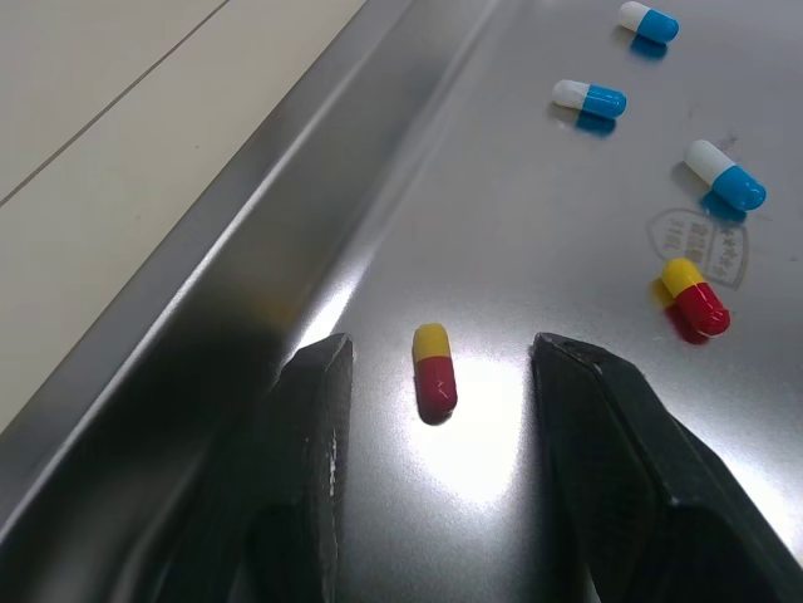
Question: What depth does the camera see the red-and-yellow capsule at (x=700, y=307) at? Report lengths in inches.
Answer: 4 in.

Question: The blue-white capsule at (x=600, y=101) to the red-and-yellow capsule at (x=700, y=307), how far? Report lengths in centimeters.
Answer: 6 cm.

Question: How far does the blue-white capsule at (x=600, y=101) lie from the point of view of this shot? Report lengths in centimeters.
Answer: 13 cm.

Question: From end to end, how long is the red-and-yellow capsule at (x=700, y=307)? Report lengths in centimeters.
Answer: 2 cm.

